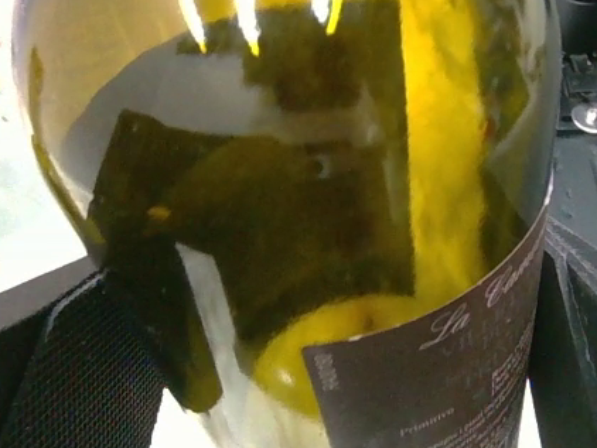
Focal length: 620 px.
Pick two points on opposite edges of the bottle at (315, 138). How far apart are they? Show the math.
Physical span ~ 6.8 cm
Opposite edges: (33, 138), (552, 138)
Apparent span = 552 - 33 = 519 px
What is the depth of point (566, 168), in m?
0.43
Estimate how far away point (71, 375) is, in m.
0.08
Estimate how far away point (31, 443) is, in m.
0.07
